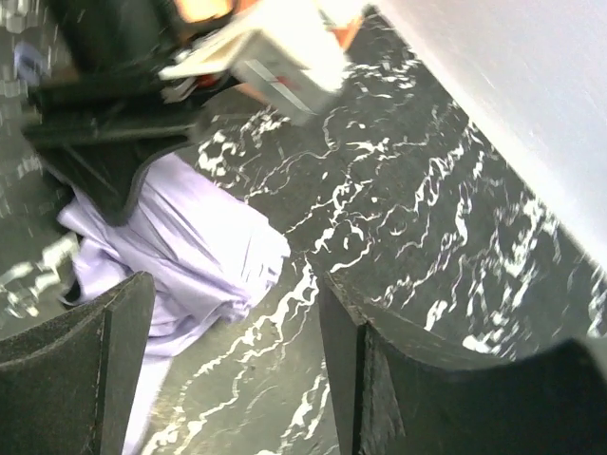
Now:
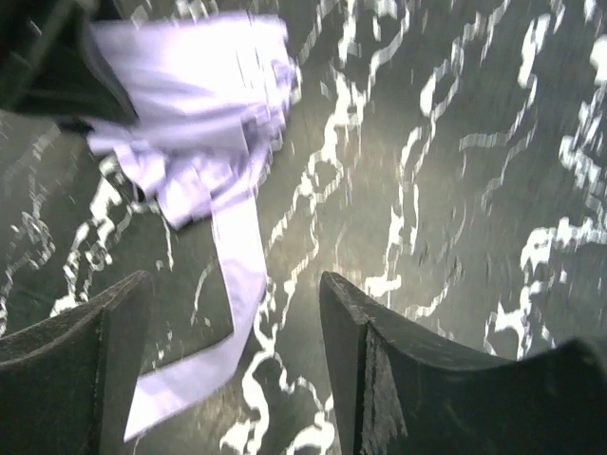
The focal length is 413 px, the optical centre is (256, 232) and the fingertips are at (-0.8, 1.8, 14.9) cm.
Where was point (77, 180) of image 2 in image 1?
[46, 217]
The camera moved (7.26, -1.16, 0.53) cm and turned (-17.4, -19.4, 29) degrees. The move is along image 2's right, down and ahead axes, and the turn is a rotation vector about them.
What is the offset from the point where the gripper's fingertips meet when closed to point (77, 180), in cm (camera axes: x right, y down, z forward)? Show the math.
Match in image 1: (46, 217)
Lens distortion: small
With the camera's turn undone = (46, 217) rotated by (17.4, 19.4, -29) degrees = (181, 164)
Parallax in x = 181 - 77 = 104 px
Pixels from centre = 181 - 256 = -75 px
Depth = (focal length * move right - pixels from centre * move ahead) / parallax = (413 * 7.26 - (-75) * 0.53) / 104 = (2998.38 - (-39.75)) / 104 = 3038.13 / 104 = 29.2 cm
Right of the camera = (x - centre x) * depth / focal length = (77 - 256) * 29.2 / 413 = -12.7 cm
Down from the camera = (y - centre y) * depth / focal length = (180 - 232) * 29.2 / 413 = -3.7 cm
From the fingertips = (right, down, depth) - fingertips = (-12.7, -3.7, 29.2) - (-0.8, 1.8, 14.9) = (-11.9, -5.5, 14.3) cm
Between the fingers? no
